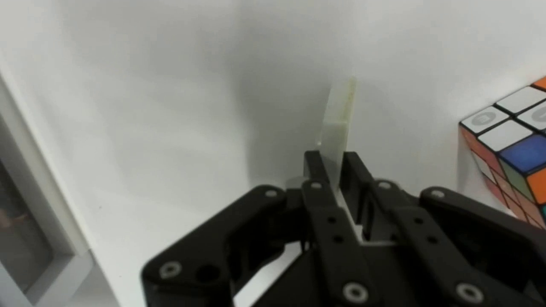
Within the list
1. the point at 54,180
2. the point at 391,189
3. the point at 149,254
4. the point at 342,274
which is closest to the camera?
the point at 342,274

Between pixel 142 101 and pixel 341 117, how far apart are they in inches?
4.49

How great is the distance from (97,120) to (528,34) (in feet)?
0.780

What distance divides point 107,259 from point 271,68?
198 millimetres

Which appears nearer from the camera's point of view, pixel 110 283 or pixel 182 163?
pixel 182 163

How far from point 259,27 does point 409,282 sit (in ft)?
0.436

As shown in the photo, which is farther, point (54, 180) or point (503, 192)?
point (54, 180)

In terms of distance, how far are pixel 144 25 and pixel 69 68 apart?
5.2 cm

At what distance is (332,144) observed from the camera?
0.515 feet

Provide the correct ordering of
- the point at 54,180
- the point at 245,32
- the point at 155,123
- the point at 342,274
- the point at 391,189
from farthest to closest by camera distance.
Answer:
the point at 54,180
the point at 155,123
the point at 245,32
the point at 391,189
the point at 342,274

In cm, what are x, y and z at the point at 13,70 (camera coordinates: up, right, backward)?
(4.8, -14.7, -17.7)

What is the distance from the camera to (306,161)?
0.515 feet

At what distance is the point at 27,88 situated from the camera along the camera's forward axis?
0.182 metres

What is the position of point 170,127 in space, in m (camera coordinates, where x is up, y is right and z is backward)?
(0.017, -0.063, -0.189)

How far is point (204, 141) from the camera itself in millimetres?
192

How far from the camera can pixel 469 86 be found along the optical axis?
16.6 centimetres

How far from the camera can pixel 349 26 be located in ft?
0.516

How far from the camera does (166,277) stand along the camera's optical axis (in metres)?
0.079

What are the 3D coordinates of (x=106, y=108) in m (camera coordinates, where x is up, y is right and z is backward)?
(0.027, -0.099, -0.185)

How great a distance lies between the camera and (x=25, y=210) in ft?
0.676

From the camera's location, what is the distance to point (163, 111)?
0.604 feet

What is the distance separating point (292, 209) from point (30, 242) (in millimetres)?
196

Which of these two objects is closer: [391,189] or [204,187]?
[391,189]
